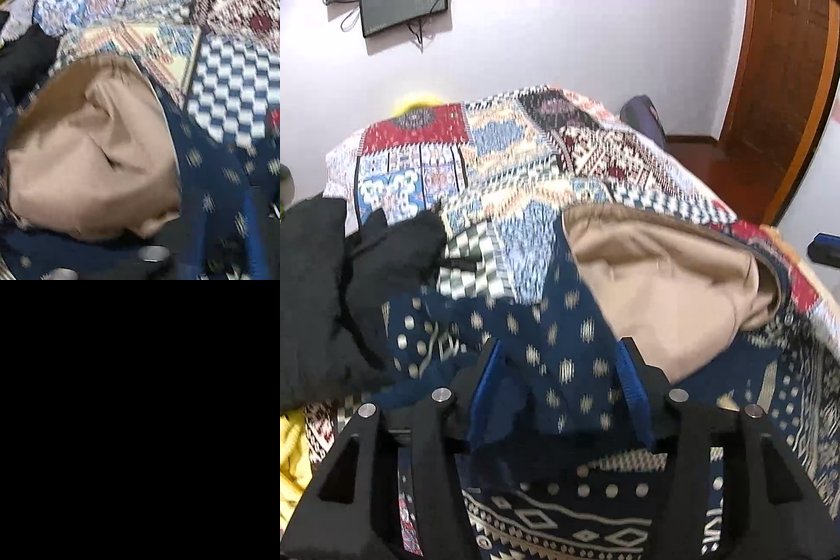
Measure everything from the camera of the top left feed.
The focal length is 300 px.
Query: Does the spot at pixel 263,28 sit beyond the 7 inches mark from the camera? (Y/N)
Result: Y
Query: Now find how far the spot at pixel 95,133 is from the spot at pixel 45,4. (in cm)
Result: 46.6 centimeters
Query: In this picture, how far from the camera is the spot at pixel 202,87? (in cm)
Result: 32.6 centimeters
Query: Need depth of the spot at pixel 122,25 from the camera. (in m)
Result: 0.399 meters
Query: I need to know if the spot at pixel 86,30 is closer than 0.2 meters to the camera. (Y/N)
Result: N
